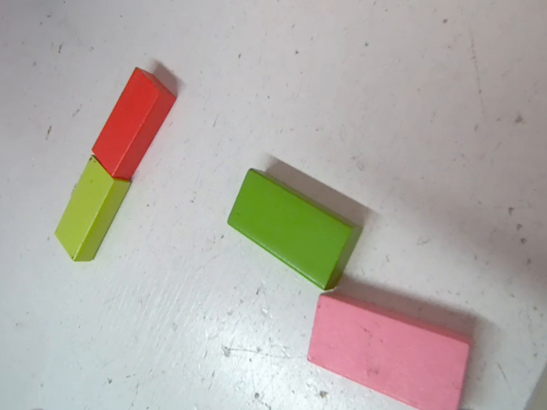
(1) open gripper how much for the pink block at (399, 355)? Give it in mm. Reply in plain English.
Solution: The pink block at (399, 355) has a width of 30 mm.
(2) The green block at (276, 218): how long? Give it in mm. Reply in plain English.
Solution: Based on the photo, the length of the green block at (276, 218) is estimated at 61 mm.
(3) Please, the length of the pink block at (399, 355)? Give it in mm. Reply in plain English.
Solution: The estimate for the length of the pink block at (399, 355) is 60 mm.
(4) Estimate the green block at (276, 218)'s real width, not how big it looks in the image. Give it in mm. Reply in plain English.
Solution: The true width of the green block at (276, 218) is 29 mm.
